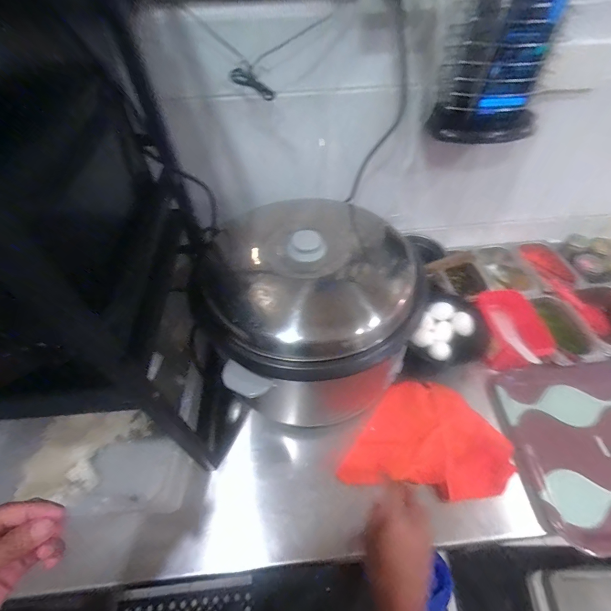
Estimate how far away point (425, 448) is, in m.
0.588
